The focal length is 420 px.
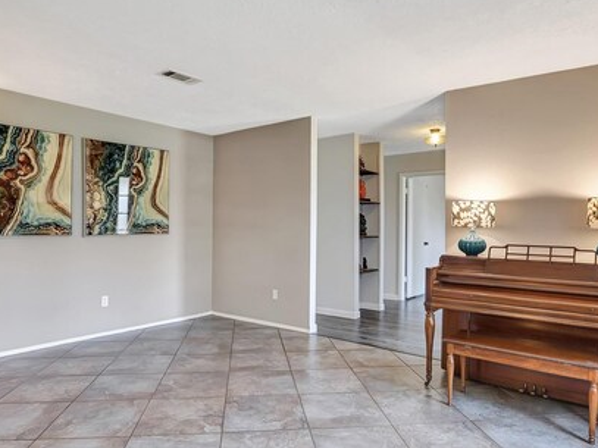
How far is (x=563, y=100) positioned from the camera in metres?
3.22

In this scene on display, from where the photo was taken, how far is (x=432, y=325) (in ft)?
10.4

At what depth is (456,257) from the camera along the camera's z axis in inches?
124

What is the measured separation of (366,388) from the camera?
10.3ft

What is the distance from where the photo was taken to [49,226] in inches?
161

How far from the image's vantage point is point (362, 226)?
6.19 metres

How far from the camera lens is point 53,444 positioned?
7.61 ft

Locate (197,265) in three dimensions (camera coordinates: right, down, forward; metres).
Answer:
(-1.31, 0.53, 5.49)

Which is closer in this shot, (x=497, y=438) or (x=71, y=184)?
(x=497, y=438)

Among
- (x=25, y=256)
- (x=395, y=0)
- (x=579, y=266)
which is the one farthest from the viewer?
(x=25, y=256)

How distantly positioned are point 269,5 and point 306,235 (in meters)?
2.78

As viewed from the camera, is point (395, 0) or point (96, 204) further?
point (96, 204)

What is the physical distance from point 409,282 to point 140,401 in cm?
498

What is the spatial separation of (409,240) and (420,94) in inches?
137

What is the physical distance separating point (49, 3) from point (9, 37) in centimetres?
66

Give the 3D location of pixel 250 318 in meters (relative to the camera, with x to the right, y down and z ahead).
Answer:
(-0.60, 1.16, 5.25)

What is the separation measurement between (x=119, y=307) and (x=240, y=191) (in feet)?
6.37

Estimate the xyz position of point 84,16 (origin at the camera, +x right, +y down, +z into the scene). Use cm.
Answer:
(-124, -119, 244)

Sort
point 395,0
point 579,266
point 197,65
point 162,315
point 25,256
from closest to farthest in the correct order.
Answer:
point 395,0
point 579,266
point 197,65
point 25,256
point 162,315

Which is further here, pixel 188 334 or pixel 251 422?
pixel 188 334

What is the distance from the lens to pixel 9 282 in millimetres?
3877

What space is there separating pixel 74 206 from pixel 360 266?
3.75m

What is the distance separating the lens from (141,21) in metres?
2.49
